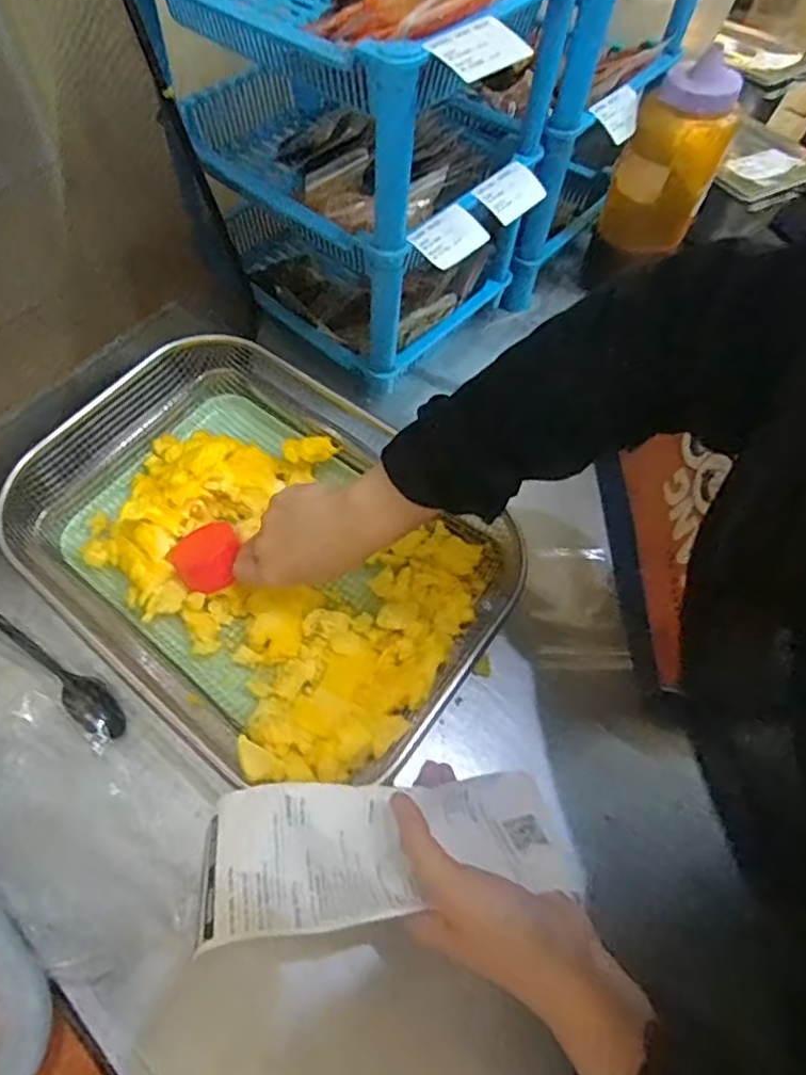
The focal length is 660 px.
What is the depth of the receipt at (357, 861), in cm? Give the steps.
Edge pixels: (201, 879), (564, 839)
Actual size ~ 20.4 cm
Size in pixels = sqrt((564 - 201)**2 + (879 - 839)**2) = 365 px
Distance = focal length * actual size / size in pixels = 660 * 20.4 / 365 = 36.9 cm
